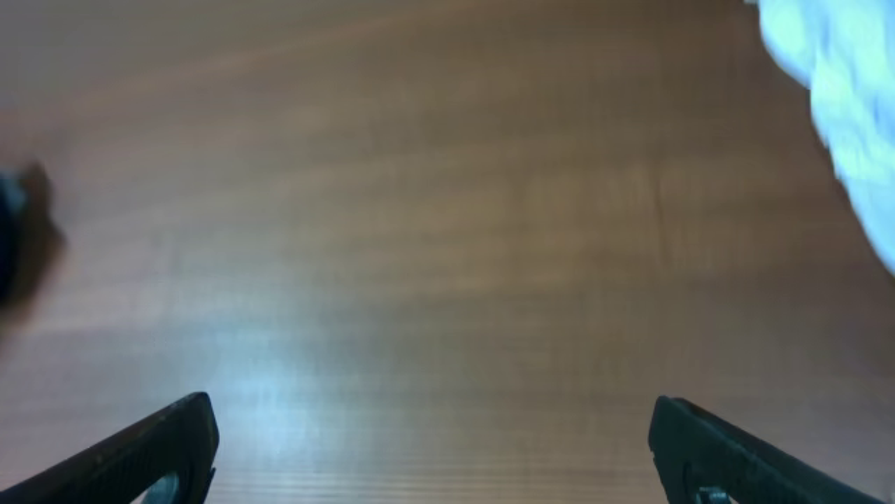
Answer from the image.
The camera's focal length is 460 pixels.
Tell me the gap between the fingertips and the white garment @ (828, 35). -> About 0.444 metres.
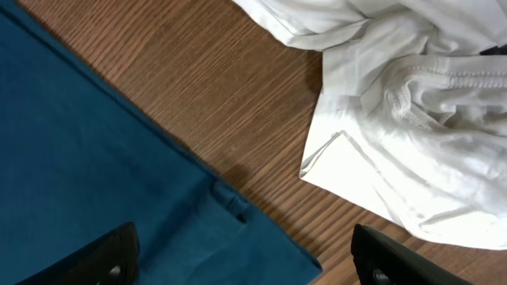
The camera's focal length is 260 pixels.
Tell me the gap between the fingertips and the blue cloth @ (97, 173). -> About 0.155 metres.
